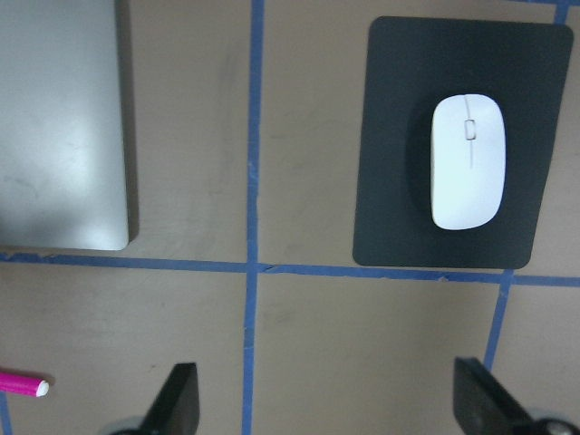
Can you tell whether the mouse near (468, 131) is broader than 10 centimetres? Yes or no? no
